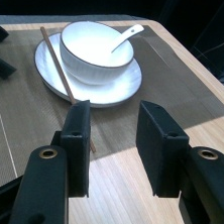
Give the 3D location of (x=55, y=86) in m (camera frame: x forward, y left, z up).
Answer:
(0.330, 0.088, 0.040)

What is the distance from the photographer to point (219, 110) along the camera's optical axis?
1.427 feet

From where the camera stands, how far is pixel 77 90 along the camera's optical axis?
1.145 ft

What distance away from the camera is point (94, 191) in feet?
0.86

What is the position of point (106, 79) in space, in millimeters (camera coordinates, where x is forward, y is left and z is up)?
(319, 9, 48)

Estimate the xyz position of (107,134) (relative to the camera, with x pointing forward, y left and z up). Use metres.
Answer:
(0.319, 0.007, -0.033)

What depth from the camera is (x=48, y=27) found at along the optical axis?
0.44 m

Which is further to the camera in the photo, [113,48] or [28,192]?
[113,48]

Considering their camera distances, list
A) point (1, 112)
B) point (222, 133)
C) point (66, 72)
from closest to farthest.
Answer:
1. point (1, 112)
2. point (66, 72)
3. point (222, 133)

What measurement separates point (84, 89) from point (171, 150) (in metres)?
0.29

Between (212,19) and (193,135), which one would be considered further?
(212,19)

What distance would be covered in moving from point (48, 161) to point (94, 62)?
290 millimetres

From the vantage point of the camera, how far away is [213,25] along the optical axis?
54.73 inches

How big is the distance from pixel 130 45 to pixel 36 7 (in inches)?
38.73

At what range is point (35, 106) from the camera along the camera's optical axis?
31.1 cm

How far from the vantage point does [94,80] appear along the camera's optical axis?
31.8 centimetres

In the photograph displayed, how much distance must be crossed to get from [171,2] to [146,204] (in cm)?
139.2

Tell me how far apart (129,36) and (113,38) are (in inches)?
1.06

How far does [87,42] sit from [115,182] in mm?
218

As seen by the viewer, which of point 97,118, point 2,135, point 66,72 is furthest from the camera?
point 66,72

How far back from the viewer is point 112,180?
27.8 cm

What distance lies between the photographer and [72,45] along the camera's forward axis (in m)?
0.33

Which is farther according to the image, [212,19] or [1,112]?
[212,19]
